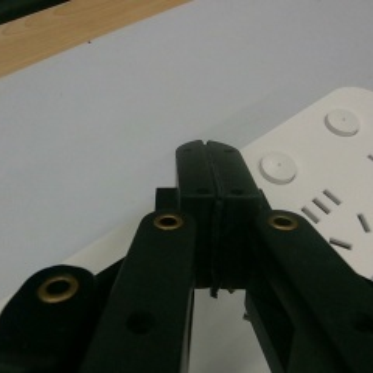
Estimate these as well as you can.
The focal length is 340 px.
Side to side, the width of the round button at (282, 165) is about 15 millimeters.
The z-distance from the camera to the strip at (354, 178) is 136 millimeters.
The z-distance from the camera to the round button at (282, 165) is 137 millimeters.
